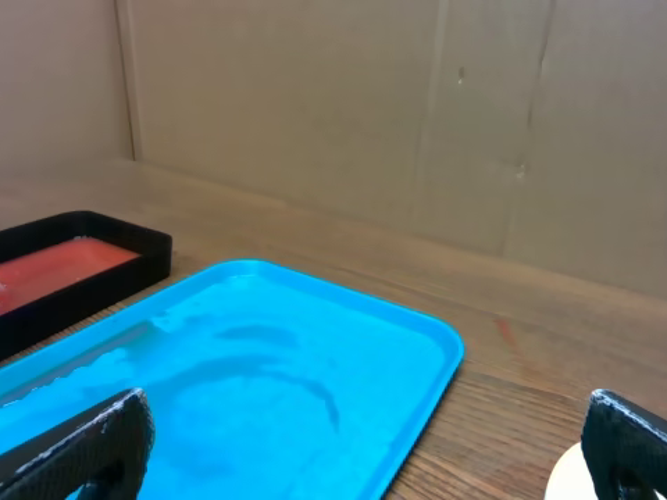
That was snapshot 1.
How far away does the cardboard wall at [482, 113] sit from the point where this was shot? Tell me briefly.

Looks like 580 mm.

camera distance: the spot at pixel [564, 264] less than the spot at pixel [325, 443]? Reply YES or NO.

NO

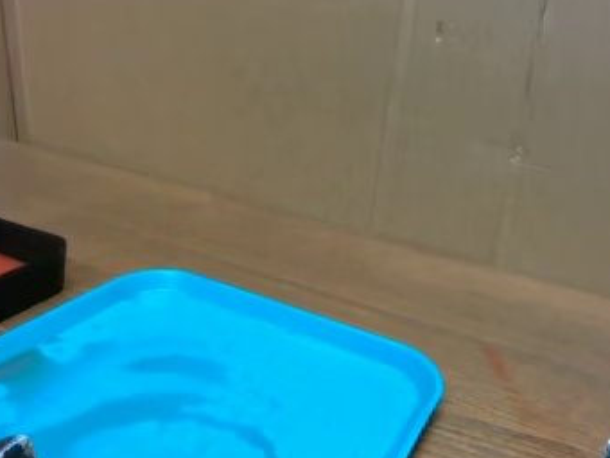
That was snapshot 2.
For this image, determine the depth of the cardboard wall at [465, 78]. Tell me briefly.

About 598 mm from the camera.

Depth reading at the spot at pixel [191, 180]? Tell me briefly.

832 mm from the camera.

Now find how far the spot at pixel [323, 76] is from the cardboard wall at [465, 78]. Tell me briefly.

roughly 167 mm

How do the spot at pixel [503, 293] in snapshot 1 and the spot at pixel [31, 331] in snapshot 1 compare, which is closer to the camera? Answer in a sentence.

The spot at pixel [31, 331] in snapshot 1 is nearer the lens.

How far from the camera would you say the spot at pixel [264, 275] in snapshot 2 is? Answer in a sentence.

The spot at pixel [264, 275] in snapshot 2 sits about 580 mm away.

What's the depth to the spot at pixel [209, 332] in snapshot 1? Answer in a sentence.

Its depth is about 439 mm.

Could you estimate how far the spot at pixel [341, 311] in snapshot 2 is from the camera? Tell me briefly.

About 522 mm.

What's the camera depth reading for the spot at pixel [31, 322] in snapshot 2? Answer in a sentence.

The spot at pixel [31, 322] in snapshot 2 sits about 449 mm away.

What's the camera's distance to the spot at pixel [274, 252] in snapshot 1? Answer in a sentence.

The depth is 614 mm.

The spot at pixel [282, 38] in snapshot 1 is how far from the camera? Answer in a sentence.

It's roughly 723 mm from the lens.

